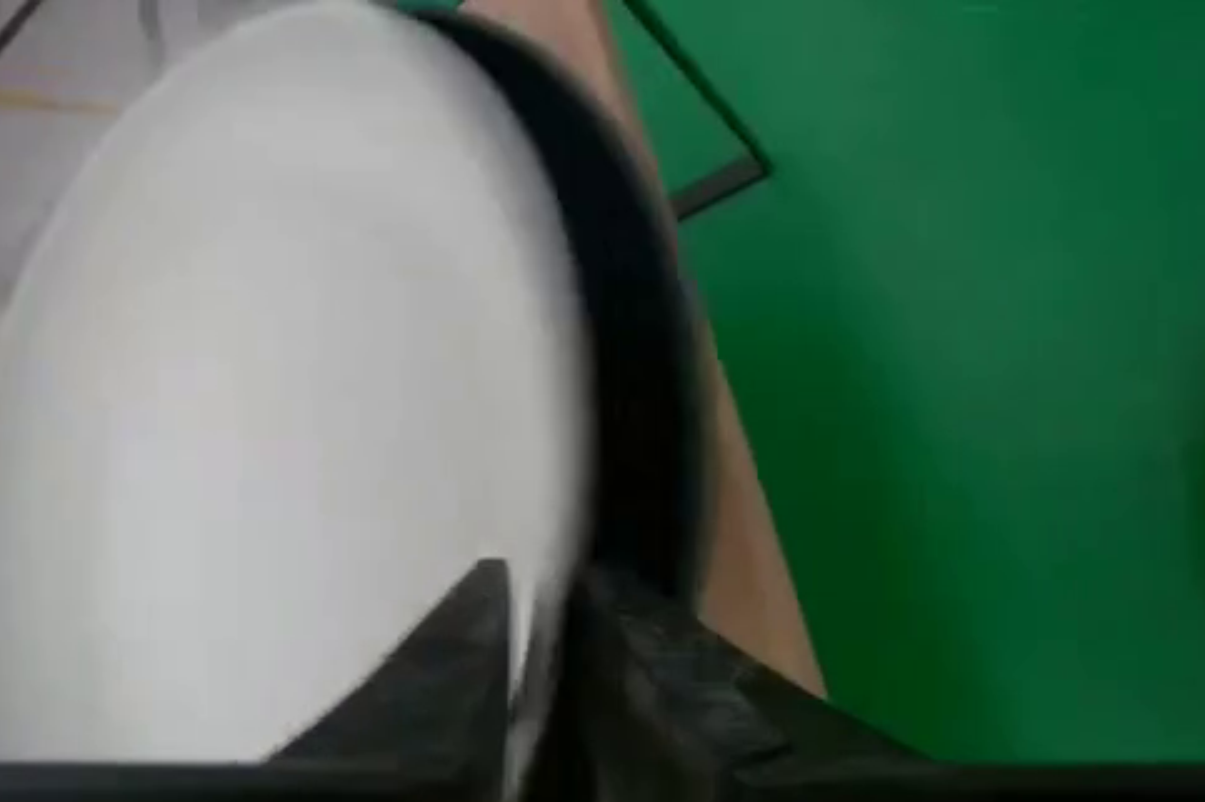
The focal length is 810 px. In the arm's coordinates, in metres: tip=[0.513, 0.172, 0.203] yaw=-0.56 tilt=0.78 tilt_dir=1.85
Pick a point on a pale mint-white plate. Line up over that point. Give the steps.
Pale mint-white plate: at (253, 398)
Going straight down, the gripper lands at: (559, 598)
Offset right in the image ≈ -0.086 m
Offset up in the image ≈ 0.042 m
Image right, in the arm's axes = (cos(yaw), sin(yaw)) = (cos(-0.56), sin(-0.56)) = (0.847, -0.531)
Image up, in the arm's axes = (-sin(yaw), cos(yaw)) = (0.531, 0.847)
Move = offset right × image right + offset up × image up = -0.086 × (0.847, -0.531) + 0.042 × (0.531, 0.847) = (-0.051, 0.081) m
Target = tip + move = (0.513, 0.172) + (-0.051, 0.081) = (0.462, 0.253) m
Length of the move = √((-0.051)² + 0.081²) = 0.096 m
Lined up already (within 0.02 m)? 0.096 ≥ 0.02, so no
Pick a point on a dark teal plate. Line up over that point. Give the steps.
Dark teal plate: at (648, 326)
Going straight down, the gripper lands at: (559, 598)
Offset right in the image ≈ 0.012 m
Offset up in the image ≈ 0.038 m
Image right, in the arm's axes = (cos(yaw), sin(yaw)) = (cos(-0.56), sin(-0.56)) = (0.847, -0.531)
Image up, in the arm's axes = (-sin(yaw), cos(yaw)) = (0.531, 0.847)
Move = offset right × image right + offset up × image up = 0.012 × (0.847, -0.531) + 0.038 × (0.531, 0.847) = (0.030, 0.026) m
Target = tip + move = (0.513, 0.172) + (0.030, 0.026) = (0.543, 0.198) m
Length of the move = √(0.030² + 0.026²) = 0.040 m
Lined up already (within 0.02 m)? 0.040 ≥ 0.02, so no
